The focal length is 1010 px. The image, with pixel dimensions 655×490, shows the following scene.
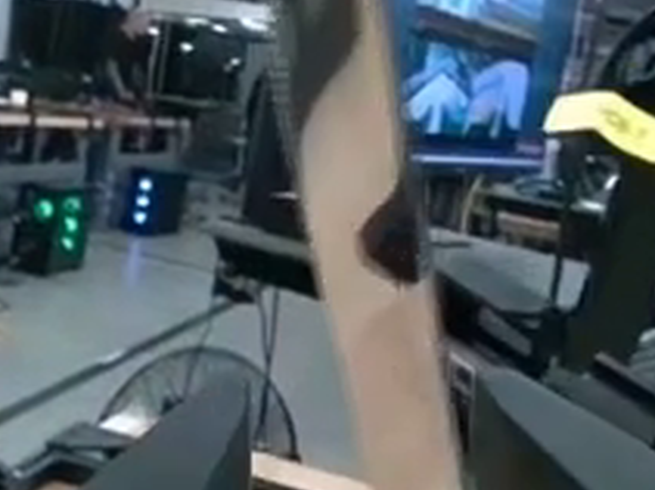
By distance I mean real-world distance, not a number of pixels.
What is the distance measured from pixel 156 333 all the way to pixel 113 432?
3.76 metres

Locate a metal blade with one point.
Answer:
(343, 153)

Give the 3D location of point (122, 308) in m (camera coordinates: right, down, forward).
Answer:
(-1.015, 0.313, 4.913)

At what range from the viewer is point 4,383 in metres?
3.58

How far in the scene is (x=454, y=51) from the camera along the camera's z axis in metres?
1.43

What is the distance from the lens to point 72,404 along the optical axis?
3533mm

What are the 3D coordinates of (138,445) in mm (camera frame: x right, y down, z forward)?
(-16, 17, 84)

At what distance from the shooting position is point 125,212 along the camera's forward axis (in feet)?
20.14

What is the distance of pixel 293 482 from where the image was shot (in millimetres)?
867

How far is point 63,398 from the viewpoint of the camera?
139.51 inches

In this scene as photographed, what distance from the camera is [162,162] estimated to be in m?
6.13

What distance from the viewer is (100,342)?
4.30 metres
